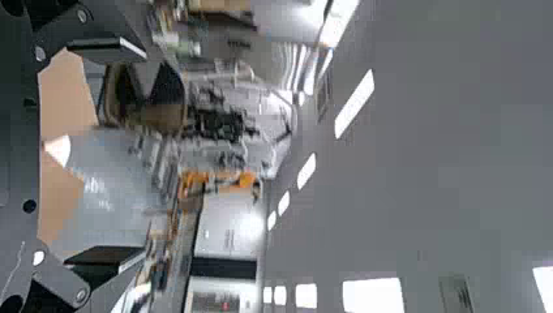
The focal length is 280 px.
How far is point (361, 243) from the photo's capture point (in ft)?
10.981

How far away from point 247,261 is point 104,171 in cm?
769.4

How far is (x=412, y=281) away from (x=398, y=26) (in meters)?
2.671

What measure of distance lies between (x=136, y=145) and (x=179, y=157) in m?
2.094

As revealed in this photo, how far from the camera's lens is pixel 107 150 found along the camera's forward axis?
259.3 centimetres

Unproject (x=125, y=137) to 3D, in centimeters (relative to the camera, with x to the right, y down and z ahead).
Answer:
(-158.3, -18.8, 294.6)

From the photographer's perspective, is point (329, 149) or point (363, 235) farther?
point (329, 149)

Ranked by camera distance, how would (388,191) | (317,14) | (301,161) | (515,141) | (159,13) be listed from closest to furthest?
1. (159,13)
2. (515,141)
3. (388,191)
4. (317,14)
5. (301,161)

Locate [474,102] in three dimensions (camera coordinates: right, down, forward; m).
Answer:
(1.409, -0.380, 1.999)

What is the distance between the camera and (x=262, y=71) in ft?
15.766

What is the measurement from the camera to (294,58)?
472.9cm

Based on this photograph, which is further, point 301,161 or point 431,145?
point 301,161

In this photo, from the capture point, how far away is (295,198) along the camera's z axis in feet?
22.717

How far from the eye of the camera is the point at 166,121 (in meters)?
1.952

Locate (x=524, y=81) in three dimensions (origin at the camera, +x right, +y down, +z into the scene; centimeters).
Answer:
(147.2, -44.0, 165.9)

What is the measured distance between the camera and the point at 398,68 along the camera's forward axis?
3.088 meters

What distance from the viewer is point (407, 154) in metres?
2.707

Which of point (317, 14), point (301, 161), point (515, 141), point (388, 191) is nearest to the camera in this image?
point (515, 141)

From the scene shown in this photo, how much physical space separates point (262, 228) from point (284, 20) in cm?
702.8

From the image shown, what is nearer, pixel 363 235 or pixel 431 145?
pixel 431 145

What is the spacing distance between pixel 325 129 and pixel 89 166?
3.942 metres

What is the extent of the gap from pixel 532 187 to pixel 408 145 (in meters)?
1.205

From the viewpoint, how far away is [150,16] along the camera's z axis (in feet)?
3.583
